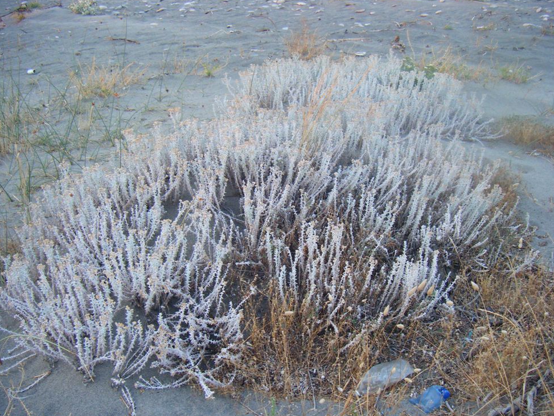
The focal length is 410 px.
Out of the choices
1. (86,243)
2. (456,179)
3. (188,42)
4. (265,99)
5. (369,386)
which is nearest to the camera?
(369,386)

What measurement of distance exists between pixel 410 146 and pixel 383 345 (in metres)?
1.94

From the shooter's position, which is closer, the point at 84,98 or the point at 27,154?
the point at 27,154

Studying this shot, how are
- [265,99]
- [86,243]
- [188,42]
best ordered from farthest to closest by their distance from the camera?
[188,42], [265,99], [86,243]

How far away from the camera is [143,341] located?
2.13 m

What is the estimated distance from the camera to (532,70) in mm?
6990

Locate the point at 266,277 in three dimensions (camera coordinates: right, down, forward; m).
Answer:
(-0.06, 0.43, 2.52)

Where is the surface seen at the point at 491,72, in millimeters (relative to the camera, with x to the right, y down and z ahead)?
(3549, -2235, 6716)

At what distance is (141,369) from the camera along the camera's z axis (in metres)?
2.05

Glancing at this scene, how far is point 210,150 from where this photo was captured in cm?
328

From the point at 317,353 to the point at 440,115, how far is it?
3.68 m

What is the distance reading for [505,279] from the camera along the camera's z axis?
8.52ft

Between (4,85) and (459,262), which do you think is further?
(4,85)

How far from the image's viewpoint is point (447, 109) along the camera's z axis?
4.77 metres

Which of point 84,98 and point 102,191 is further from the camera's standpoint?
point 84,98

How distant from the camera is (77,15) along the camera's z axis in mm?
9626

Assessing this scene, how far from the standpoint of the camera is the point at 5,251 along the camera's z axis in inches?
102

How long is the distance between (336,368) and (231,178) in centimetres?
173

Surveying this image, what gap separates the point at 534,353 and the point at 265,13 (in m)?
9.66

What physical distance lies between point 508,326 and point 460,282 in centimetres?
38

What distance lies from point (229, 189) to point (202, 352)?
4.85 ft

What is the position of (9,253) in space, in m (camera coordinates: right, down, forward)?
(-1.69, 0.29, 2.59)

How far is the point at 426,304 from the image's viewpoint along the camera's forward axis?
232cm
